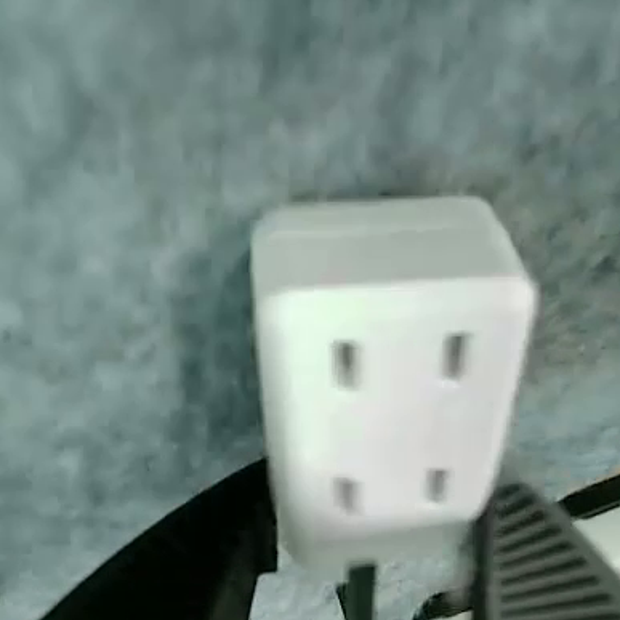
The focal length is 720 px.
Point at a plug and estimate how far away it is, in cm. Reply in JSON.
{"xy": [394, 306], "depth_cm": 7.4}
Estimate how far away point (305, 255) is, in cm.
7.7
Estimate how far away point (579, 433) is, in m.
0.160
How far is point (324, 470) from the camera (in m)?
0.093
